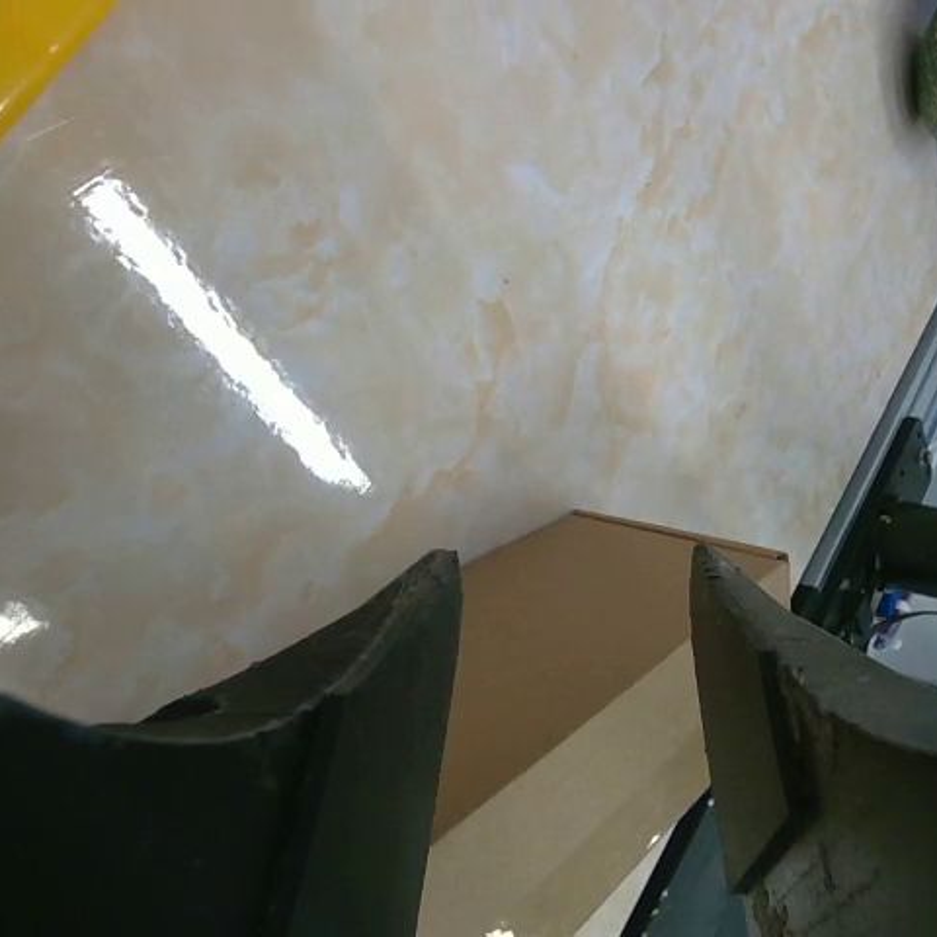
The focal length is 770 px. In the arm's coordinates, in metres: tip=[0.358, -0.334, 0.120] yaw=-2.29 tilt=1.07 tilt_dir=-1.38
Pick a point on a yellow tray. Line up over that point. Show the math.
Yellow tray: pixel (0, 49)
Spot straight below the gripper: (309, 511)
Gap right in the image ≈ -0.081 m
Gap up in the image ≈ 0.082 m
Image right, in the arm's axes = (cos(yaw), sin(yaw)) = (cos(-2.29), sin(-2.29)) = (-0.659, -0.752)
Image up, in the arm's axes = (-sin(yaw), cos(yaw)) = (0.752, -0.659)
Move = gap right × image right + gap up × image up = -0.081 × (-0.659, -0.752) + 0.082 × (0.752, -0.659) = (0.115, 0.007) m
Target = tip + move = (0.358, -0.334) + (0.115, 0.007) = (0.473, -0.327) m
Length of the move = √(0.115² + 0.007²) = 0.115 m
Lined up before the move (within 0.02 m)? 0.115 ≥ 0.02, so no
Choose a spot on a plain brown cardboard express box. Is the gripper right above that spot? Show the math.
Plain brown cardboard express box: pixel (572, 742)
Spot straight below the gripper: (309, 511)
Gap right in the image ≈ 0.015 m
Gap up in the image ≈ -0.046 m
Image right, in the arm's axes = (cos(yaw), sin(yaw)) = (cos(-2.29), sin(-2.29)) = (-0.659, -0.752)
Image up, in the arm's axes = (-sin(yaw), cos(yaw)) = (0.752, -0.659)
Move = gap right × image right + gap up × image up = 0.015 × (-0.659, -0.752) + (-0.046) × (0.752, -0.659) = (-0.044, 0.019) m
Target = tip + move = (0.358, -0.334) + (-0.044, 0.019) = (0.314, -0.315) m
Length of the move = √((-0.044)² + 0.019²) = 0.048 m
Lined up (within 0.02 m)? 0.048 ≥ 0.02, so no
